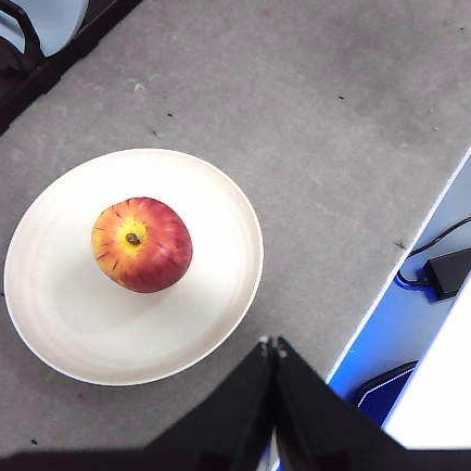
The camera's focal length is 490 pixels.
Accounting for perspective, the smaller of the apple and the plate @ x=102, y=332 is the apple.
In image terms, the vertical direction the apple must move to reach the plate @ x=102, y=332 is down.
